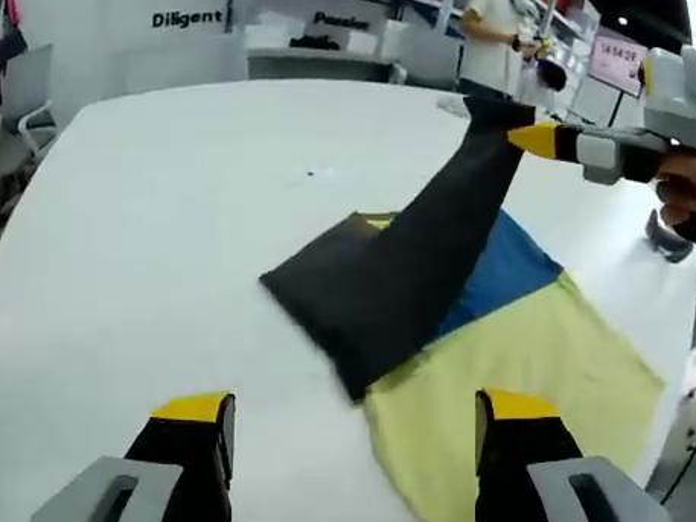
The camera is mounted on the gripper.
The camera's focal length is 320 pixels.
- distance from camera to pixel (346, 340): 25.9 cm
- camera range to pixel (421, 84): 223.3 cm
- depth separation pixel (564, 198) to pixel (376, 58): 138.5 cm
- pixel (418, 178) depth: 50.1 cm
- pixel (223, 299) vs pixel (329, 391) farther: Pixel (223, 299)
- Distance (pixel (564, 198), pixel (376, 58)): 192.5 cm
